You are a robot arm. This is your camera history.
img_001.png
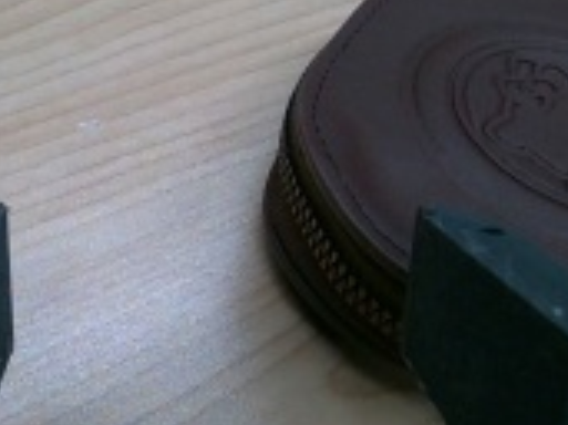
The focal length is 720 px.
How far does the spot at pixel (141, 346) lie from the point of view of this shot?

5.1 inches.

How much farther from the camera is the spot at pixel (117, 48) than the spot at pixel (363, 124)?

1.6 inches.

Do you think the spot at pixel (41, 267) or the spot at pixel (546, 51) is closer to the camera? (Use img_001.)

The spot at pixel (41, 267).

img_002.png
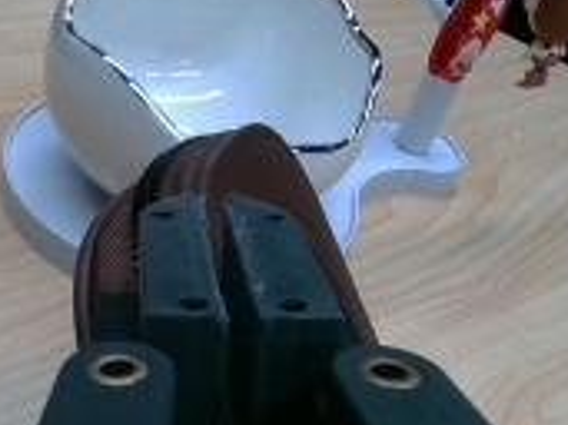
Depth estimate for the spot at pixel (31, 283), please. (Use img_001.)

5.1 inches.

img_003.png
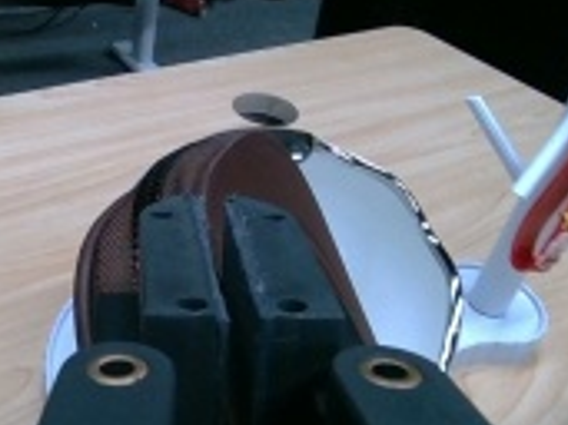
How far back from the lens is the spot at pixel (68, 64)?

79.6 inches.

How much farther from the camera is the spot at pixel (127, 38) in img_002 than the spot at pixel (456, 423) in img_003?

9.5 inches.

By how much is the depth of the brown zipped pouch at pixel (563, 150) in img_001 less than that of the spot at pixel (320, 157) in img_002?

5.2 inches.

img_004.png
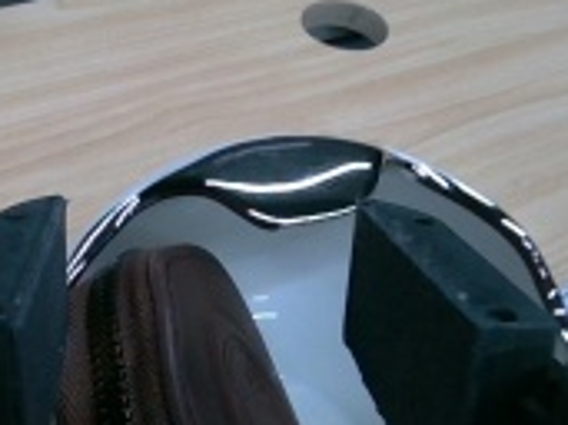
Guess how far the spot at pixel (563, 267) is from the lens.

13.0 inches.

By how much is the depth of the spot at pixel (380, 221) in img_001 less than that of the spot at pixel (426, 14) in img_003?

48.9 inches.

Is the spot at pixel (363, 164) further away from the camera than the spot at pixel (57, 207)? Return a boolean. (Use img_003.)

False

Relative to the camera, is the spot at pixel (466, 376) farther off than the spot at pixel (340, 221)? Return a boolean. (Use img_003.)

True

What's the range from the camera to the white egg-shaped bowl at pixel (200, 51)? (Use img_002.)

13.5 inches.

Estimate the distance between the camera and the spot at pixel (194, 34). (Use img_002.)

13.3 inches.

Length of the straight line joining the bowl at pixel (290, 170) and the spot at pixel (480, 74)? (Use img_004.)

10.9 inches.

